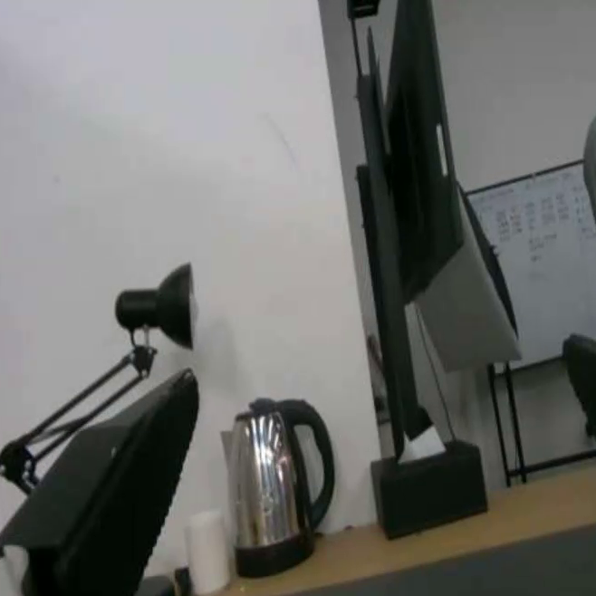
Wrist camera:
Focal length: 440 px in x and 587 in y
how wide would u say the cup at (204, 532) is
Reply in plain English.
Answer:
0.07 metres or so.
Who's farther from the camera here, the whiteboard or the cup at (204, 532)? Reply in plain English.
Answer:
The whiteboard is further.
